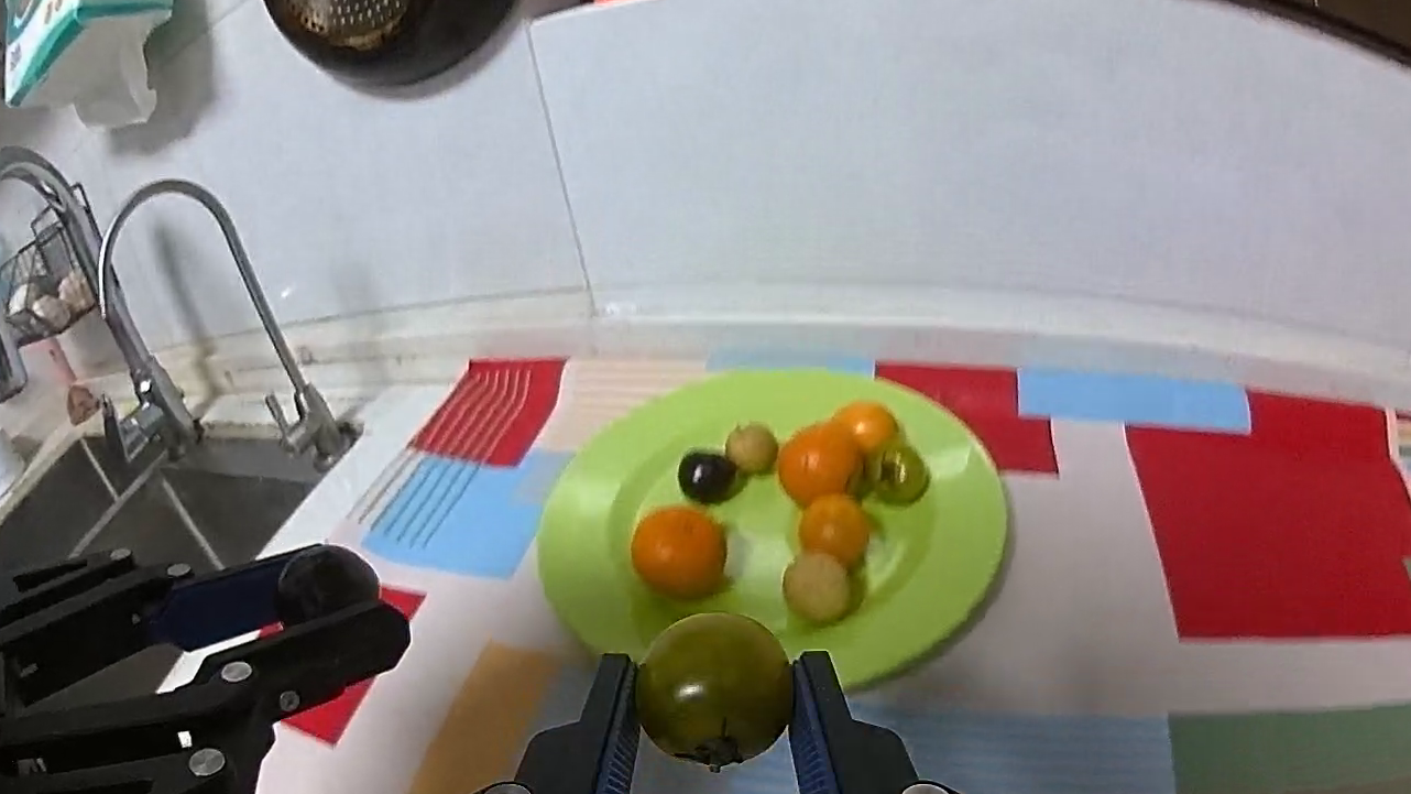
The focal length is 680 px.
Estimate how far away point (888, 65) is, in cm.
29.1
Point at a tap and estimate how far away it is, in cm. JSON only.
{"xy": [315, 431], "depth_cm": 45.4}
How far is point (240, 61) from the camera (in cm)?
35.2
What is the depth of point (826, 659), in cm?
11.4
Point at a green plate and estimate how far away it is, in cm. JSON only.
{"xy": [932, 565], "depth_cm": 27.4}
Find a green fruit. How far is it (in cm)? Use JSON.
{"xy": [712, 684], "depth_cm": 10.6}
